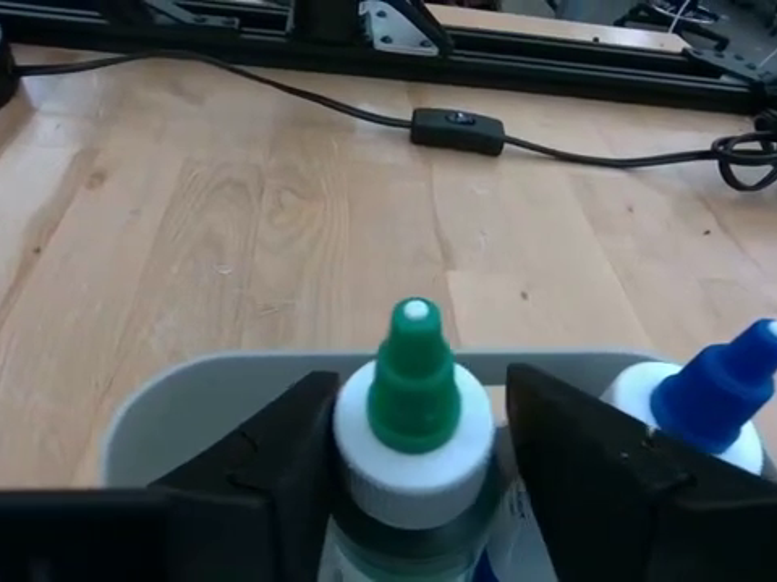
**Find the offset of the translucent grey rectangular tray at (162, 424) from the fingertip point, expressed in the gripper frame. Answer in a sentence.**
Using the gripper's own axes, the move from the fingertips to the translucent grey rectangular tray at (162, 424) is 56 mm left, 9 mm down and 2 mm back.

**How far are the pincers' tips from the green-tipped food colouring bottle at (411, 424)? Answer in a sentence.**
From the end effector fingertips to the green-tipped food colouring bottle at (411, 424) it is 28 mm.

